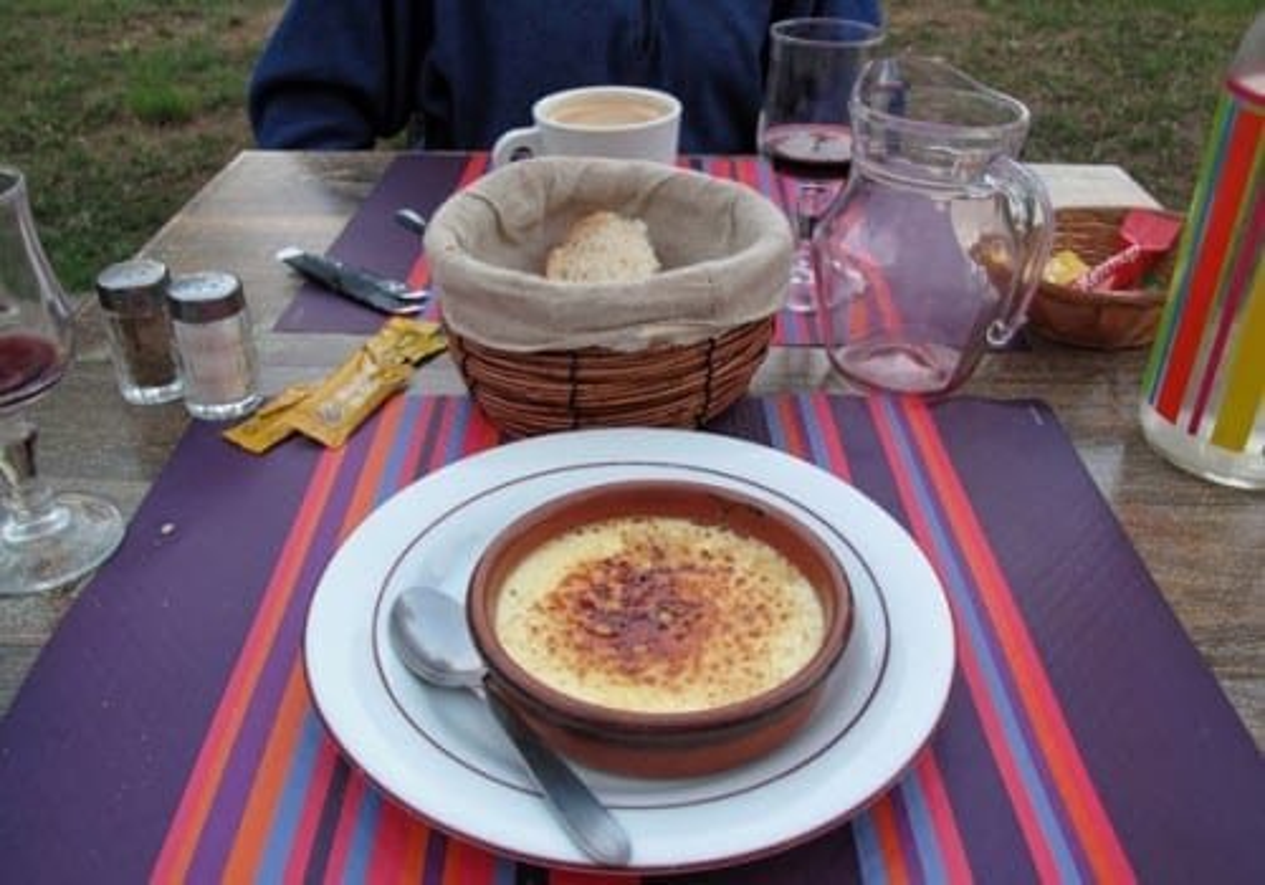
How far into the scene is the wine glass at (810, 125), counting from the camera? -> 1098 mm
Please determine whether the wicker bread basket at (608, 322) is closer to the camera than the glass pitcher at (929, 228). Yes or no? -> Yes
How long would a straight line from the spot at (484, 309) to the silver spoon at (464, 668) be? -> 188 mm
